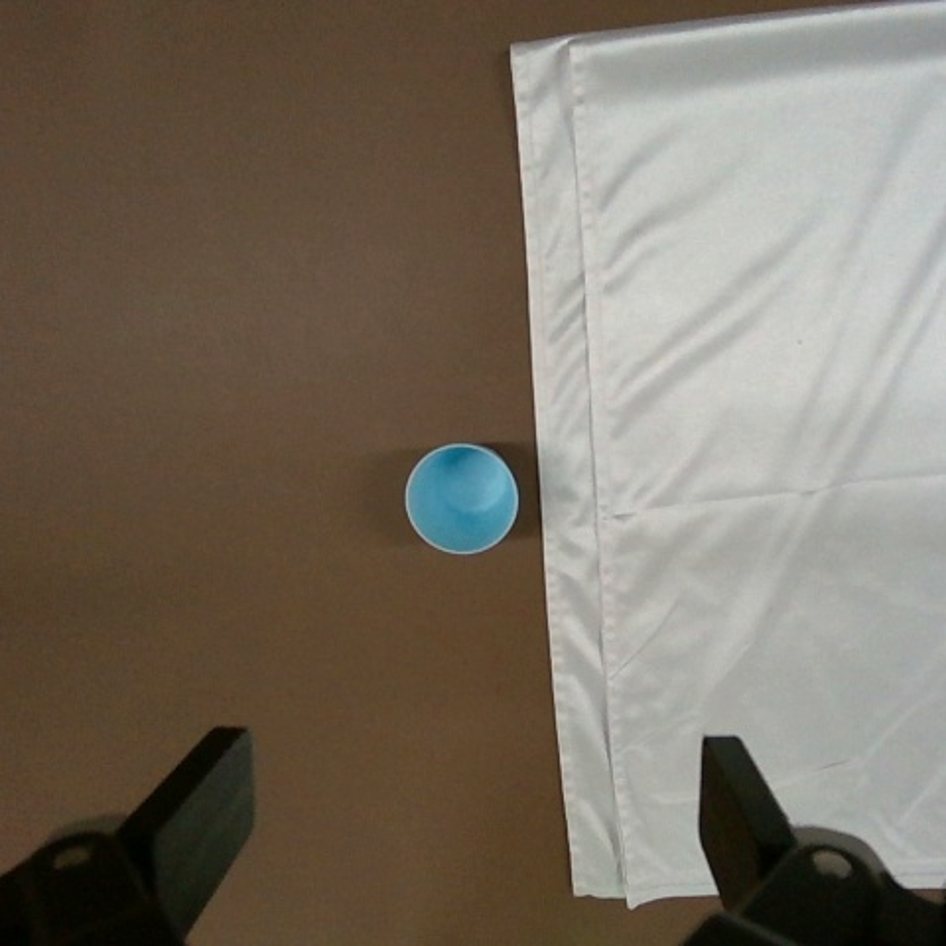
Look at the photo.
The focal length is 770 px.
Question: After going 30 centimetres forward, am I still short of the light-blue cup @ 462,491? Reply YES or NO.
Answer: YES

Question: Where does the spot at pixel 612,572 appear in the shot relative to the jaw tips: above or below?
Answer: above

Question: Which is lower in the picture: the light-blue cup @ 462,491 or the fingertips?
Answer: the fingertips

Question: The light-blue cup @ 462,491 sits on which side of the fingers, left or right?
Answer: left

